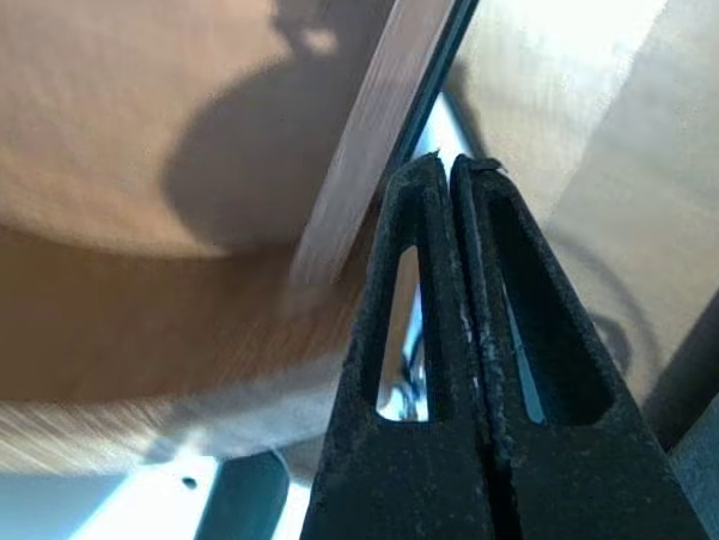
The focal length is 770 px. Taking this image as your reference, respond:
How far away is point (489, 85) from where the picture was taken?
74.4 cm

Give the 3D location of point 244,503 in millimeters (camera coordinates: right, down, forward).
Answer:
(-50, 101, 343)

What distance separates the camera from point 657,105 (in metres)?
0.687

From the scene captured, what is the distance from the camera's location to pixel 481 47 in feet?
2.404

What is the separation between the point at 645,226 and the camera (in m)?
0.770

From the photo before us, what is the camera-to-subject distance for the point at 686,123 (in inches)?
27.16

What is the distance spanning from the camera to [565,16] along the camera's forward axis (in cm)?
66.7

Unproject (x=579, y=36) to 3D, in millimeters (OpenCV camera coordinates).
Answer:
(197, -209, 671)

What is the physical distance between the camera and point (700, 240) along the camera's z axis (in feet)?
2.503

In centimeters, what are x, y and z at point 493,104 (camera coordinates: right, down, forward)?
(13.2, -16.4, 75.0)

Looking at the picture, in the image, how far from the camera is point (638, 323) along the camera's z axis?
32.32 inches

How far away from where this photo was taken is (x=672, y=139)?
0.706m
